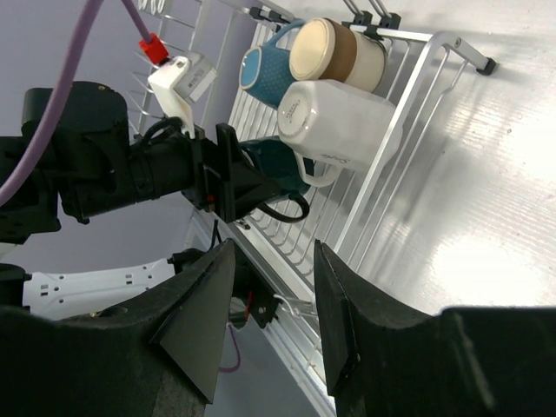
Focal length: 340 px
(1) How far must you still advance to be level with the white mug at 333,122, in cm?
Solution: Close to 16.9 centimeters.
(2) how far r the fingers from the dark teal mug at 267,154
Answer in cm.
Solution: 28.4 centimeters in a straight line.
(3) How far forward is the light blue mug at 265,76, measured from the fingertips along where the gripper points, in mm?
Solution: That'd be 283 millimeters.
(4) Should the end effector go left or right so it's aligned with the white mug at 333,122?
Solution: Right, that's it.
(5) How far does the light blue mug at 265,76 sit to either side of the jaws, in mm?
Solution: 19 millimeters to the left, approximately.
